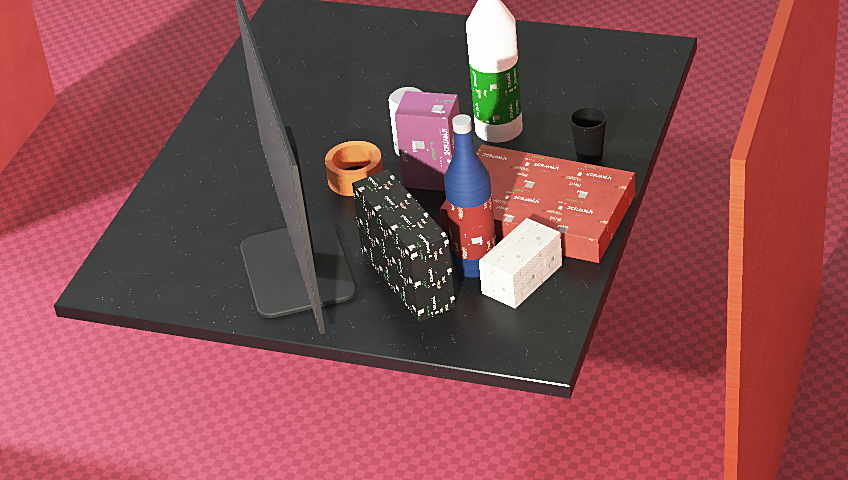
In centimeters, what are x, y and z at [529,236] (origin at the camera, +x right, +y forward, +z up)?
(17.6, 307.5, 0.6)

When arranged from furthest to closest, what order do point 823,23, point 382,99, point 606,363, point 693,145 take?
point 693,145
point 606,363
point 382,99
point 823,23

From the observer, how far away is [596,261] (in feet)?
10.231

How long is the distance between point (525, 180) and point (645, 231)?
0.956 metres

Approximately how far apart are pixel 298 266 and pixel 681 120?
1551mm

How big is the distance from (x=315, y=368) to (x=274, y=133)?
1064 mm

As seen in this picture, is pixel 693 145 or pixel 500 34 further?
pixel 693 145

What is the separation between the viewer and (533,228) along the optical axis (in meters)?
3.090

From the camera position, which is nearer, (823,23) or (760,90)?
(760,90)

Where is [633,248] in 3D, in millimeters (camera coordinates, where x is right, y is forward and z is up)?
(463, 4085, -19)

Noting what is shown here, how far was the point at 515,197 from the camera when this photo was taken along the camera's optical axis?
3.194 meters

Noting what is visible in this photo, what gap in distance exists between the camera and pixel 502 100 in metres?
3.348

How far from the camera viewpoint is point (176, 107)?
4.666 meters

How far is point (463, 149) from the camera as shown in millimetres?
2976

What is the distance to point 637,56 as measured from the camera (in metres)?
3.580

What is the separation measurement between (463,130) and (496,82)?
15.37 inches

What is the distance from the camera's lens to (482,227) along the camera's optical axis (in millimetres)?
3056

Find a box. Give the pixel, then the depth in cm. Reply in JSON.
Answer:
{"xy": [404, 245], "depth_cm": 296.3}
